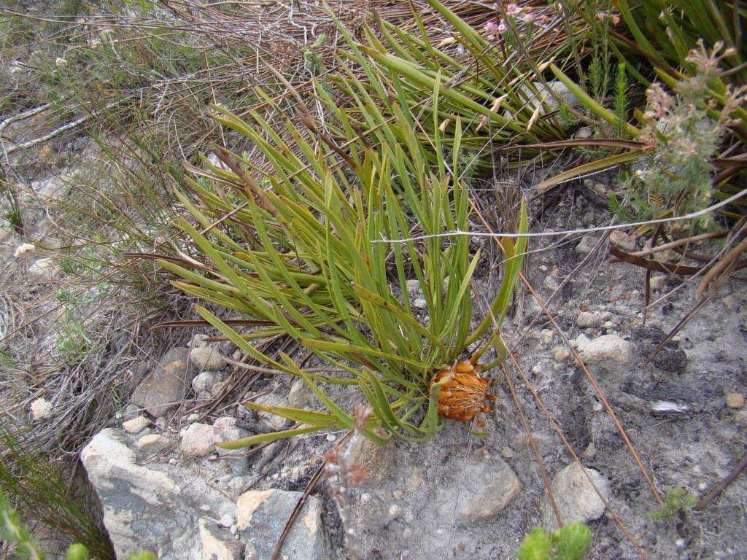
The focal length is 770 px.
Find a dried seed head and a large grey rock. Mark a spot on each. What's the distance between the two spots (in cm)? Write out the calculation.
Dried seed head: at (462, 392), depth ≈ 75.6 cm
Large grey rock: at (479, 491), depth ≈ 76.3 cm
Offset in the image plane ≈ 10.1 cm
Depth offset = 76.3 − 75.6 = 0.7 cm
Total distance = √(offset in the image plane² + depth offset²) = √(10.1² + 0.7²) = 10.1 cm
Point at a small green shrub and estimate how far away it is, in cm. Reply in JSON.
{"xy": [674, 504], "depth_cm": 67.2}
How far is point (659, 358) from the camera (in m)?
0.764
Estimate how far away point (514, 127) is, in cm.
93.2
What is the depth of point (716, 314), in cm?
76.5
